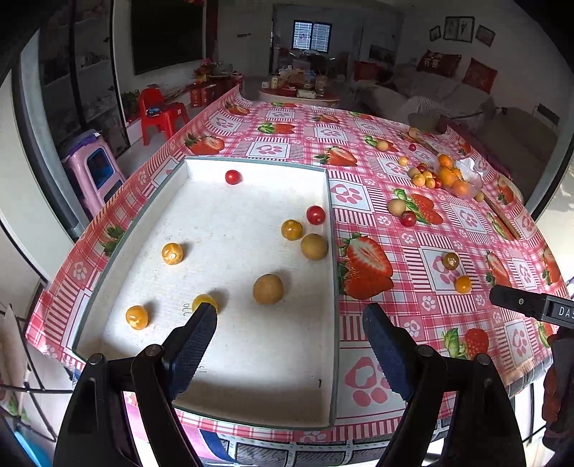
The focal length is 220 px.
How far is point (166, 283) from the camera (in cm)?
18.9
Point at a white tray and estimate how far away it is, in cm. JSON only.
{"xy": [269, 364], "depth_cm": 15.5}
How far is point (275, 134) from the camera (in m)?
0.440
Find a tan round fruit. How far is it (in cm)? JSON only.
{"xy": [268, 287], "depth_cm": 17.5}
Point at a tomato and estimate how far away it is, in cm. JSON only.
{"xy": [315, 214], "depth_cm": 24.7}
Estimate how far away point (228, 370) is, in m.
0.147
